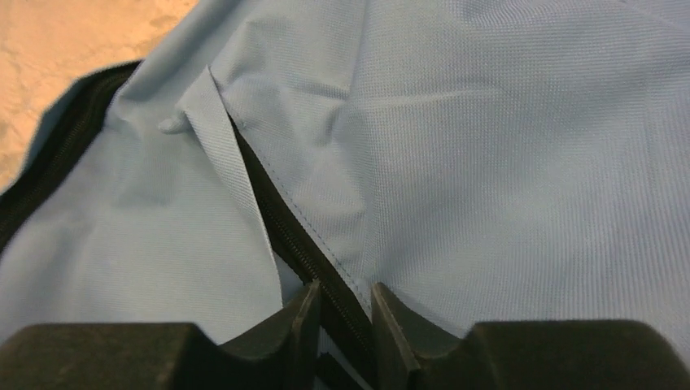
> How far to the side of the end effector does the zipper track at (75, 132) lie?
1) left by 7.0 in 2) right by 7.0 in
1)
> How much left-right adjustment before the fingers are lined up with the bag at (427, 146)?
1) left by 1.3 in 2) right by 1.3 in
2)
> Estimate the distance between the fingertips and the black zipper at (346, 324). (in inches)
0.6 in.
